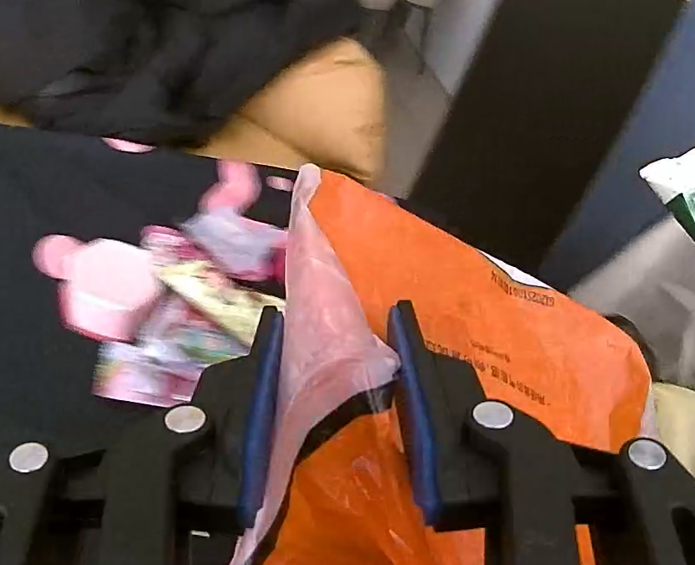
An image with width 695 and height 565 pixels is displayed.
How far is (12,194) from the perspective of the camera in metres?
0.351

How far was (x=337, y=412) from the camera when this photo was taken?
0.315 feet

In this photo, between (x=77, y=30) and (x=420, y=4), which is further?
(x=420, y=4)

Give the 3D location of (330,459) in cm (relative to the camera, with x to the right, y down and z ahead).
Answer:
(-0.3, 3.4, 9.5)

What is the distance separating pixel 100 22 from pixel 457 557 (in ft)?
1.920

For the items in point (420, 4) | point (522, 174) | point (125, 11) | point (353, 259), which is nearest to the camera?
point (353, 259)

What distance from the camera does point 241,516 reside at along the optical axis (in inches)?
2.79

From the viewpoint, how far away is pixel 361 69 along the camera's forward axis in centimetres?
58.0

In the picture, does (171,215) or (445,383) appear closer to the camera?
(445,383)

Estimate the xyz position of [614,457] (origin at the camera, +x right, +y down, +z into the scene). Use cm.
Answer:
(4.4, 3.1, 7.5)

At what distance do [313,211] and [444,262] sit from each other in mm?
42

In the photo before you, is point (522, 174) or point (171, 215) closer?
point (171, 215)

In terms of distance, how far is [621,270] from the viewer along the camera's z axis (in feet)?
2.014

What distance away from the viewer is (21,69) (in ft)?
1.413

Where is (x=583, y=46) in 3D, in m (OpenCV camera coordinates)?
(0.314, -0.297, 0.571)

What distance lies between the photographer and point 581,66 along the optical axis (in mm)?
574

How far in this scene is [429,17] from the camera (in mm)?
2737

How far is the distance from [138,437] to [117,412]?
233 mm

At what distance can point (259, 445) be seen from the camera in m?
0.082

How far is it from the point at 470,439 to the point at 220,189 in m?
0.430

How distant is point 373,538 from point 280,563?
0.79 inches

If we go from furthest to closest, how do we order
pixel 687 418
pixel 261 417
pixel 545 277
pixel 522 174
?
pixel 522 174 > pixel 545 277 > pixel 687 418 > pixel 261 417

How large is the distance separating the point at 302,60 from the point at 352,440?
55.7 cm
